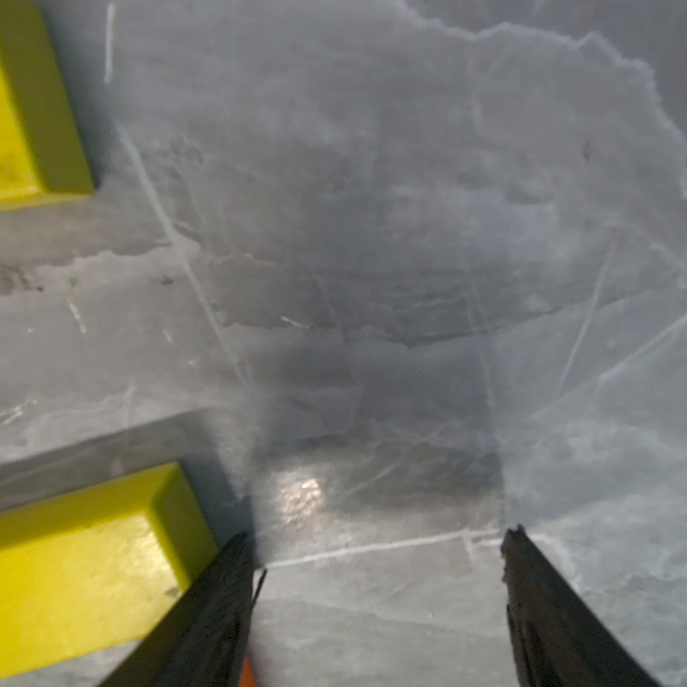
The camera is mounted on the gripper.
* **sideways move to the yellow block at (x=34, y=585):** 7.1 cm left
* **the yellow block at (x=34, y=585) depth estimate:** 7.9 cm
